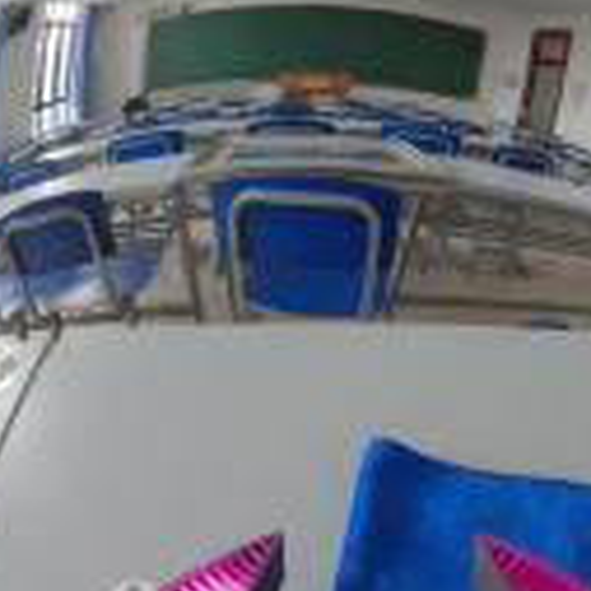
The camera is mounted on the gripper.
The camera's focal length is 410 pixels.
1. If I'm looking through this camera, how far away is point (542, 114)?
204.2 inches
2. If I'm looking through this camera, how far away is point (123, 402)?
11.9 inches
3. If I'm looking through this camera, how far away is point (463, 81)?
236.0 inches
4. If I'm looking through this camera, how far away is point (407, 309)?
70.5 inches
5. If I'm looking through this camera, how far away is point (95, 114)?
236.7 inches
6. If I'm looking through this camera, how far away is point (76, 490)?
9.0 inches
